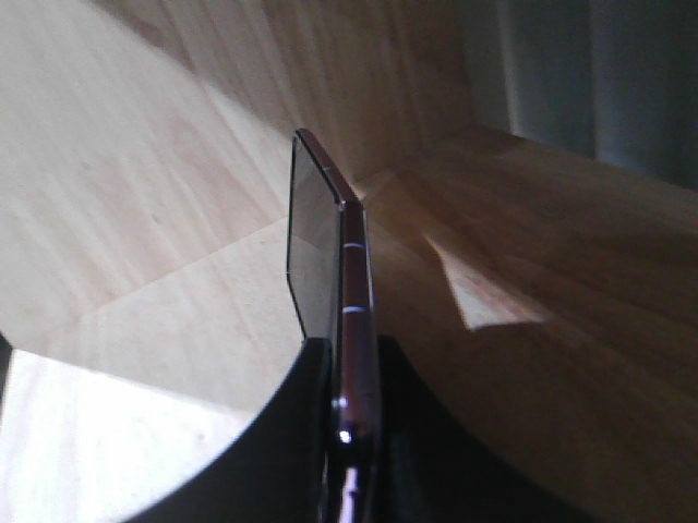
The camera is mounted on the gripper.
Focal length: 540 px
The distance between the lens and pixel [87, 454] is 18.9 centimetres.
The distance between the lens and pixel [182, 141] is 25.0 centimetres.
The distance between the lens and pixel [376, 459] is 6.9 centimetres.
